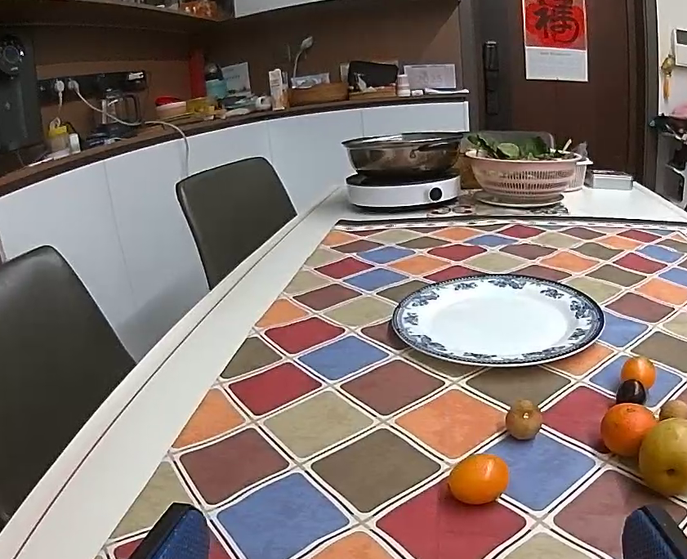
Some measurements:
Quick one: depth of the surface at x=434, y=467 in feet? about 1.0 feet
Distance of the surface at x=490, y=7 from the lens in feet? about 7.4 feet
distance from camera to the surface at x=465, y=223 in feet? about 3.0 feet
